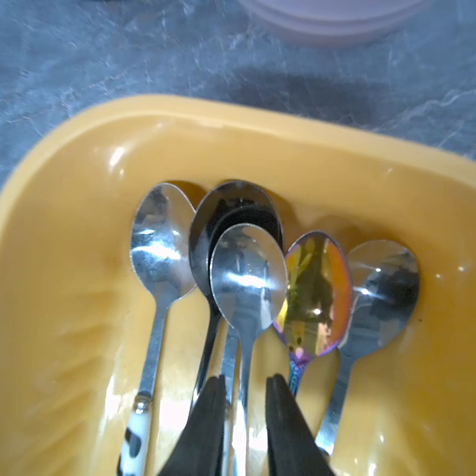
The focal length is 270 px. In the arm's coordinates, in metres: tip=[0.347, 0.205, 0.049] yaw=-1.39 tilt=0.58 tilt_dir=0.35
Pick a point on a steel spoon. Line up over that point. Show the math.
Steel spoon: at (383, 265)
Where the gripper would land: (252, 363)
Gap right in the picture ~ 0.054 m
Gap up in the picture ~ 0.042 m
Picture right, in the arm's axes = (cos(yaw), sin(yaw)) = (cos(-1.39), sin(-1.39)) = (0.180, -0.984)
Picture up, in the arm's axes = (-sin(yaw), cos(yaw)) = (0.984, 0.180)
Move = gap right * picture right + gap up * picture up = 0.054 * (0.180, -0.984) + 0.042 * (0.984, 0.180) = (0.051, -0.046) m
Goal = tip + move = (0.347, 0.205) + (0.051, -0.046) = (0.398, 0.159) m
Length of the move = sqrt(0.051**2 + (-0.046)**2) = 0.069 m
Lined up before moving (within 0.02 m)? 0.069 >= 0.02, so no
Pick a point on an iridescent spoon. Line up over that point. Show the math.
Iridescent spoon: at (312, 319)
Where the gripper would land: (252, 363)
Gap right in the picture ~ 0.025 m
Gap up in the picture ~ 0.021 m
Picture right, in the arm's axes = (cos(yaw), sin(yaw)) = (cos(-1.39), sin(-1.39)) = (0.180, -0.984)
Picture up, in the arm's axes = (-sin(yaw), cos(yaw)) = (0.984, 0.180)
Move = gap right * picture right + gap up * picture up = 0.025 * (0.180, -0.984) + 0.021 * (0.984, 0.180) = (0.025, -0.021) m
Goal = tip + move = (0.347, 0.205) + (0.025, -0.021) = (0.372, 0.184) m
Length of the move = sqrt(0.025**2 + (-0.021)**2) = 0.033 m
Lined up before moving (within 0.02 m)? 0.033 >= 0.02, so no
